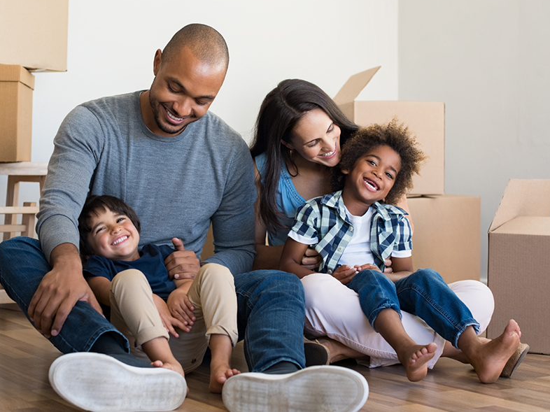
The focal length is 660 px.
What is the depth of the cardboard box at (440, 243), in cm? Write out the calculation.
Opposite edges: (446, 193), (446, 282)
Real size ~ 27.3 cm
Size in pixels = 282 - 193 = 89 px
Depth = focal length * real size / size in pixels = 660 * 27.3 / 89 = 202.4 cm
